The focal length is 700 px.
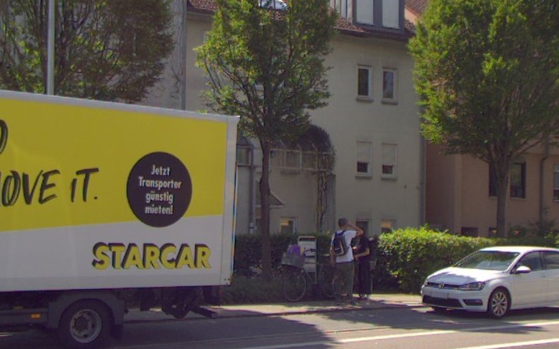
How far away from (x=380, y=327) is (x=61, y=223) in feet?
18.9

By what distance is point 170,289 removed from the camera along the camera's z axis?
1120 cm

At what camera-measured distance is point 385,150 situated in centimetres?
2747

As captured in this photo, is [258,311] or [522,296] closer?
[258,311]

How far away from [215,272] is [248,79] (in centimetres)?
652

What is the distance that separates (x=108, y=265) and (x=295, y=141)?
14.9 meters

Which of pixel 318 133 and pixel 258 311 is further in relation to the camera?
pixel 318 133

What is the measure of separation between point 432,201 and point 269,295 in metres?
14.7

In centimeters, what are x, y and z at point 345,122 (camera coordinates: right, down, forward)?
(238, -181, 2666)

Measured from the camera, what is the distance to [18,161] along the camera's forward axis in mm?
9071

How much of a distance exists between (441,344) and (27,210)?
604 cm

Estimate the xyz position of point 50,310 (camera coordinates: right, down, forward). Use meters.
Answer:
(-3.20, 1.82, 9.46)

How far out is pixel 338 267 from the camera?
1634cm

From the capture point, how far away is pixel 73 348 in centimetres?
950

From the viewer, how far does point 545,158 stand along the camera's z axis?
3139cm

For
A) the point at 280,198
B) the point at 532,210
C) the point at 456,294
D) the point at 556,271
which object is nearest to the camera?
the point at 456,294

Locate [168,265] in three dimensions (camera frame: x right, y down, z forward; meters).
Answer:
(-1.67, 1.31, 10.37)

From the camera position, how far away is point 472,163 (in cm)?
2959

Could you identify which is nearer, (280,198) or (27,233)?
(27,233)

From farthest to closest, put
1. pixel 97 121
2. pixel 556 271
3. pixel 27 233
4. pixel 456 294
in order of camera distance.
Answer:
pixel 556 271, pixel 456 294, pixel 97 121, pixel 27 233

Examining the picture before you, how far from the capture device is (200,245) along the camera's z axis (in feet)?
35.2

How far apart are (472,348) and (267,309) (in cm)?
545

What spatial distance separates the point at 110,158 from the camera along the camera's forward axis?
985cm
